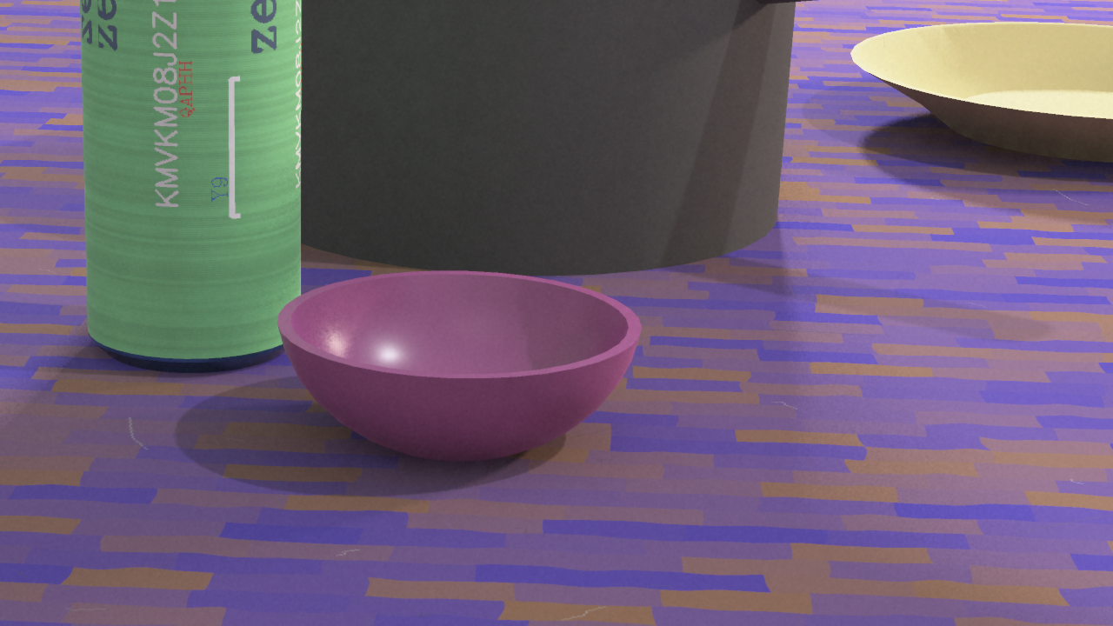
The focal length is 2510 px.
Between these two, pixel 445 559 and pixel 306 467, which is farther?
pixel 306 467

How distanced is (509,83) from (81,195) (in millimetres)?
162

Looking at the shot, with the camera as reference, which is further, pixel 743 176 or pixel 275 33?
pixel 743 176

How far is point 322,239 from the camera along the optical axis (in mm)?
724

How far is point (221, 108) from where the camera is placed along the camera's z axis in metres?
0.593

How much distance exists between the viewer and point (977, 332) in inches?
26.30

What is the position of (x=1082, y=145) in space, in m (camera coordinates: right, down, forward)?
(0.179, -0.057, 0.855)

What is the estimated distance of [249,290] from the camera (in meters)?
0.610

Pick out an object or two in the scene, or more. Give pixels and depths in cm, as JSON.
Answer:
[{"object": "bowl", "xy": [458, 342], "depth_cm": 60.5}]

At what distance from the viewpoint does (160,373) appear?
61.4 centimetres

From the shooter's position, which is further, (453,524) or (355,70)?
(355,70)

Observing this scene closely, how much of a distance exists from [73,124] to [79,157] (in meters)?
0.049

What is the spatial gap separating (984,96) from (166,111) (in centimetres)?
43.4

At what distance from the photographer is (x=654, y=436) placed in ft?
1.907

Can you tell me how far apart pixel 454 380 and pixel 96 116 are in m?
0.128

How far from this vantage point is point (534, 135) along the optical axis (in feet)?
2.276

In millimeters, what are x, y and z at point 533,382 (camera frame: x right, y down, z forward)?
(-5, 15, 536)

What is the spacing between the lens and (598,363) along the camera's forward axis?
1.789ft
